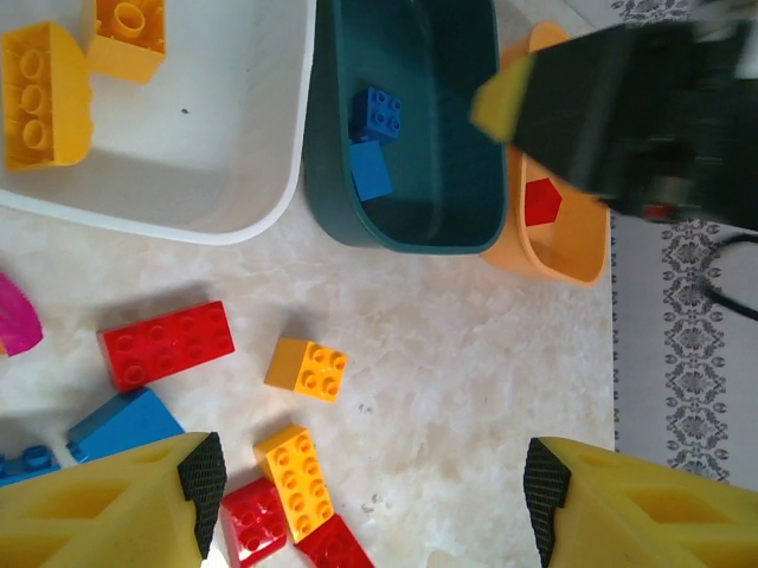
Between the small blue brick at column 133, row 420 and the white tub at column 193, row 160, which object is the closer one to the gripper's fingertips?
the small blue brick
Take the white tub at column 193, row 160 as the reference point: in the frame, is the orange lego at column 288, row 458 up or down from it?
down
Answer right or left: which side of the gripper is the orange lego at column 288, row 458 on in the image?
left
